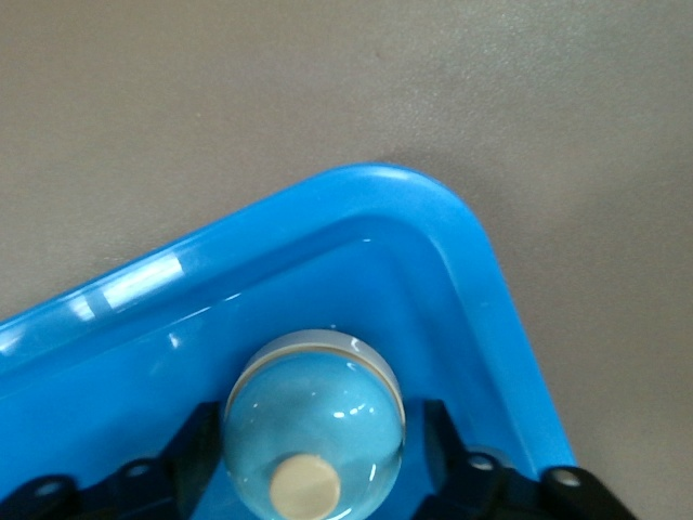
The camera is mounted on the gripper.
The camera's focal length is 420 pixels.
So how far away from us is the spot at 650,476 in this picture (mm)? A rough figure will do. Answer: 161 millimetres
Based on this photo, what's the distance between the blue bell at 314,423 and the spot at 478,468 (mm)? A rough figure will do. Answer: 44 millimetres
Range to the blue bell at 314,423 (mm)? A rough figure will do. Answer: 115 millimetres
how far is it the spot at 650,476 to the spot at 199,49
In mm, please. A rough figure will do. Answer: 228 millimetres
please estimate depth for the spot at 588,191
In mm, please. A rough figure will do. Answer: 143 millimetres
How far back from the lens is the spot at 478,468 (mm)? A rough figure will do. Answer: 106 millimetres
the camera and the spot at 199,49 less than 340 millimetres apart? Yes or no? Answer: yes
